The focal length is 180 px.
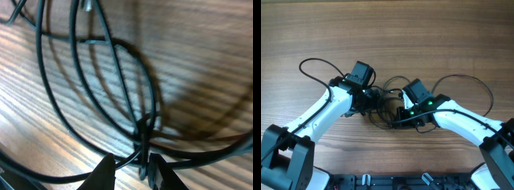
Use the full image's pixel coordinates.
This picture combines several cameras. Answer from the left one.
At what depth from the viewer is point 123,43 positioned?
0.333 feet

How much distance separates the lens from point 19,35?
159 millimetres

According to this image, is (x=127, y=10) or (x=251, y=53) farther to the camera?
(x=127, y=10)

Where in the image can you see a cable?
(141, 135)

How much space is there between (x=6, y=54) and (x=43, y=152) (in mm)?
118

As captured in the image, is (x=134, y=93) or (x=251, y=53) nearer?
(x=251, y=53)

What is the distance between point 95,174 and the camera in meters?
0.069

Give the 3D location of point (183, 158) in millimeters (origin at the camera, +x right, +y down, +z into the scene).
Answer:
(34, 38, 105)

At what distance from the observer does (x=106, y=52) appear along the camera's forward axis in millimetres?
110

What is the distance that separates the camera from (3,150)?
1.056ft

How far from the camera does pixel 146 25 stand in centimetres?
9.0

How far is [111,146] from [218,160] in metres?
0.077

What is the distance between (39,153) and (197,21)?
0.765 feet

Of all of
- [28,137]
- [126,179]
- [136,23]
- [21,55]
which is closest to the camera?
[136,23]

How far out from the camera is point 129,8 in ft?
0.303

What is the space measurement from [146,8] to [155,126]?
65mm

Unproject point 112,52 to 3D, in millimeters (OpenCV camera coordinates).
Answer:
(-8, -25, 106)

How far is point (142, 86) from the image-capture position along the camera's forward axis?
0.344 ft
